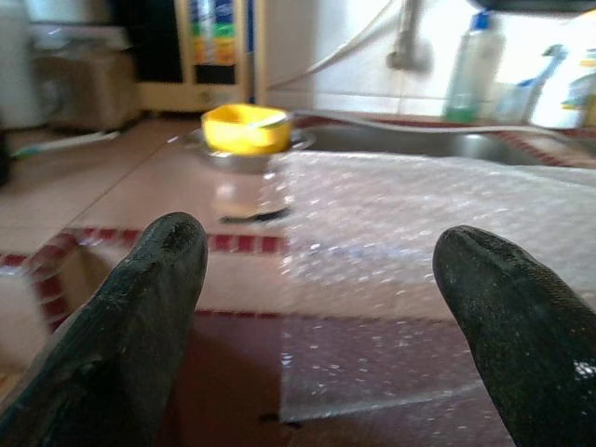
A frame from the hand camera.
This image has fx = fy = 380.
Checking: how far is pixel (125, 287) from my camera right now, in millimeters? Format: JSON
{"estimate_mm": 66}

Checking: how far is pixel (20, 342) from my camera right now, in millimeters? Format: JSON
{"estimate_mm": 313}

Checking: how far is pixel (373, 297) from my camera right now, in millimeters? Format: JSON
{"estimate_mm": 324}

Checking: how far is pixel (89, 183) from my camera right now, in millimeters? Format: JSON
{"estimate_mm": 415}

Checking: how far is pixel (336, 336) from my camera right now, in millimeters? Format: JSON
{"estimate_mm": 361}

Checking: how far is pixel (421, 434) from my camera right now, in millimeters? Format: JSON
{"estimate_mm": 495}

